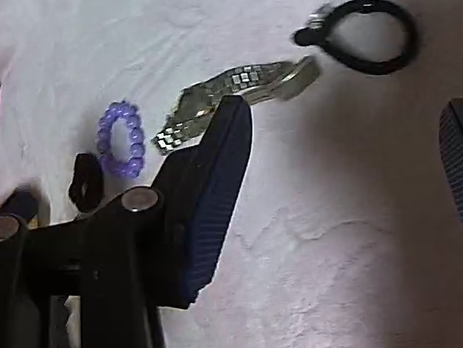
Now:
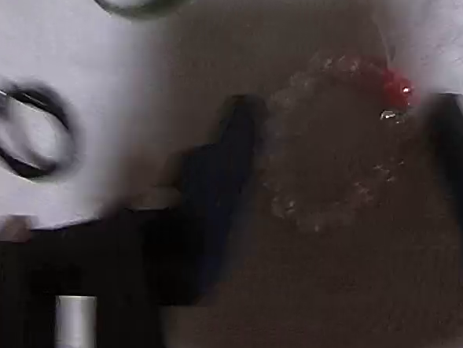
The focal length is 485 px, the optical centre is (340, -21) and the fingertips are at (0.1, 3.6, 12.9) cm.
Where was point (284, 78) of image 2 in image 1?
out of view
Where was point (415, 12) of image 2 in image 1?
out of view
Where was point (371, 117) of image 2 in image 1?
out of view
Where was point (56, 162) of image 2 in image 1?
[404, 54]
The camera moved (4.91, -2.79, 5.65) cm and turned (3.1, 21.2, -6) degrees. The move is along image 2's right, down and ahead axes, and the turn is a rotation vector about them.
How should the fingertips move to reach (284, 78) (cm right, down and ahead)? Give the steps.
Same point in image 1: out of view, so can't triangulate
Depth ~ 14.1 cm
Right of the camera = (x - centre x) * depth / focal length = (284 - 340) * 14.1 / 485 = -1.6 cm
Down from the camera = (y - centre y) * depth / focal length = (78 - (-21)) * 14.1 / 485 = 2.9 cm
From the fingertips = (right, down, depth) - fingertips = (-1.6, 2.9, 14.1) - (0.1, 3.6, 12.9) = (-1.7, -0.7, 1.2) cm
Is that point where the fingertips would close? maybe
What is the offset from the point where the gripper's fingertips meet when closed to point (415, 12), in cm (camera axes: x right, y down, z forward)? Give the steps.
Same point in image 1: out of view, so can't triangulate
Depth ~ 13.9 cm
Right of the camera = (x - centre x) * depth / focal length = (415 - 340) * 13.9 / 485 = 2.1 cm
Down from the camera = (y - centre y) * depth / focal length = (12 - (-21)) * 13.9 / 485 = 0.9 cm
From the fingertips = (right, down, depth) - fingertips = (2.1, 0.9, 13.9) - (0.1, 3.6, 12.9) = (2.0, -2.7, 1.0) cm
Is that point where the fingertips would close? no
